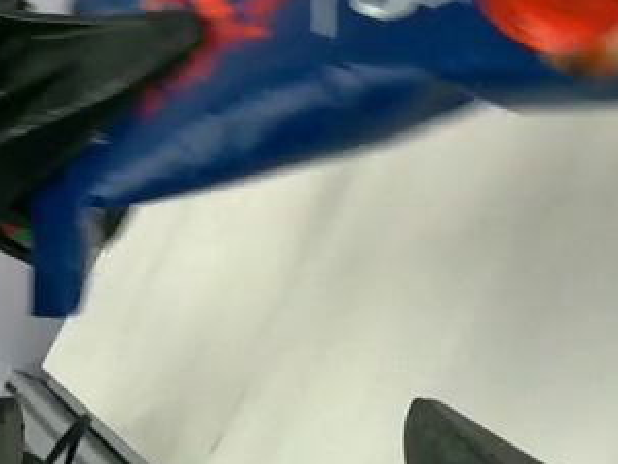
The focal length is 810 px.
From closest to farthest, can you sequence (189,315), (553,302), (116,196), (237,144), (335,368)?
1. (237,144)
2. (116,196)
3. (553,302)
4. (335,368)
5. (189,315)

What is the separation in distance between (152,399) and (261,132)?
43.2 cm

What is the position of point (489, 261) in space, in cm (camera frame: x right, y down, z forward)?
(9.6, 1.7, 44.5)

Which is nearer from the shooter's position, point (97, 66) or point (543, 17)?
point (543, 17)

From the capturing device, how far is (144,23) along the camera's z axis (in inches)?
8.99

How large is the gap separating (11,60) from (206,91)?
0.09m

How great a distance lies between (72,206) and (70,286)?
24mm

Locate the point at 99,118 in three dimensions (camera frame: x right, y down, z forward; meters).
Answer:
(-0.059, -0.032, 0.225)

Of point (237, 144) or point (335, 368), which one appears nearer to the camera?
point (237, 144)

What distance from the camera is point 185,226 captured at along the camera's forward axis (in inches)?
26.37

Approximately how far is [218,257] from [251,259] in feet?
0.13

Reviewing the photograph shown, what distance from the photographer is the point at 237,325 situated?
1.846ft

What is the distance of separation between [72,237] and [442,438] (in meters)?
0.14

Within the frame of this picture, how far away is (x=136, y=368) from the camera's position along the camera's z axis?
62.4 centimetres

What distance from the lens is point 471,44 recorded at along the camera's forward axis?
0.17 meters

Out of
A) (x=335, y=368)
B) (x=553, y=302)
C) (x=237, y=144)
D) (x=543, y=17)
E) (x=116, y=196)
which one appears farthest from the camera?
(x=335, y=368)

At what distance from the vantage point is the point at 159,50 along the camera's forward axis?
22.2 centimetres

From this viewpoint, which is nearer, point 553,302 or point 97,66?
point 97,66

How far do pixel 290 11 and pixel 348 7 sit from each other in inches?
0.65

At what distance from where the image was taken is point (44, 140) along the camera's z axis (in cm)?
22.5

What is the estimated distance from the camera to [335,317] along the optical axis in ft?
1.64

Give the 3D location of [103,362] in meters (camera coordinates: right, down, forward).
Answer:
(-0.174, 0.110, 0.663)

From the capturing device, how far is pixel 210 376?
1.826 feet
